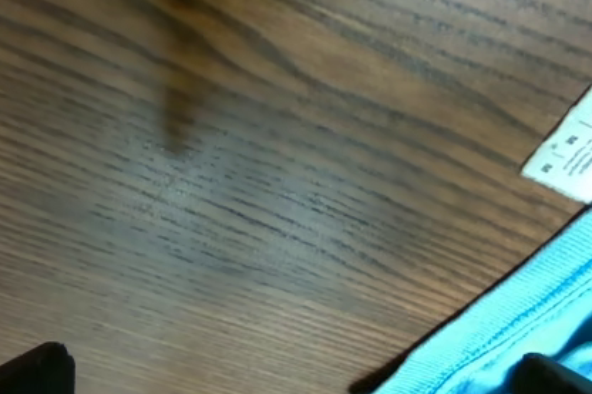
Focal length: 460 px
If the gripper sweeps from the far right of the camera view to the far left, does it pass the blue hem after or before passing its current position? Before
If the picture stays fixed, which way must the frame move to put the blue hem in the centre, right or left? Right
